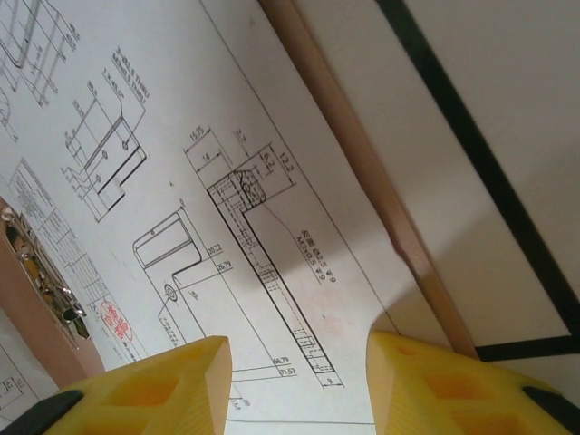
For the fingers to line up with the metal clip @ <47, 272>, the hand should shift 14 cm left.
The gripper-frame move from the fingertips to the printed sheet @ <181, 181> is 3 cm left, 4 cm up and 3 cm forward.
